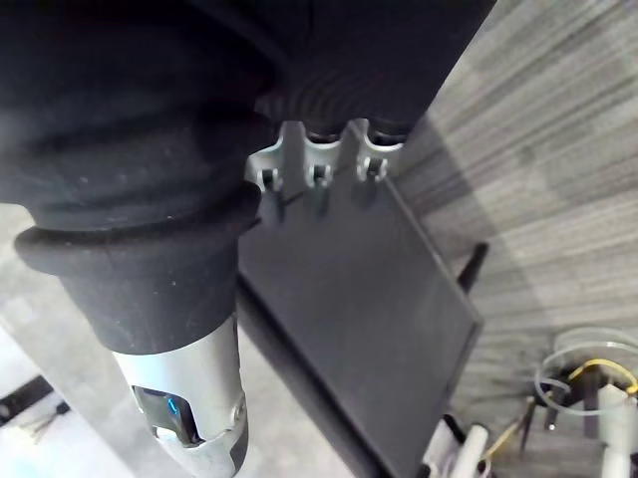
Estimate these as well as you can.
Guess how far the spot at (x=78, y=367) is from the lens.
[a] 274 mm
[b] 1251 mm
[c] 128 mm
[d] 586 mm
a

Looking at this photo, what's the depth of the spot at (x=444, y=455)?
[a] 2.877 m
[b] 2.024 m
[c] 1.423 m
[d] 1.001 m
d

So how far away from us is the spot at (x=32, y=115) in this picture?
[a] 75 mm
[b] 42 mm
b

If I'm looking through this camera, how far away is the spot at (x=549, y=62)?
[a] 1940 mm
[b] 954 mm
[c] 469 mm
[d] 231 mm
c

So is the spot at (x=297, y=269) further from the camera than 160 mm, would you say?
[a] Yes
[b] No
a

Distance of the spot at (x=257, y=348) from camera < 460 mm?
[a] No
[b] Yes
b

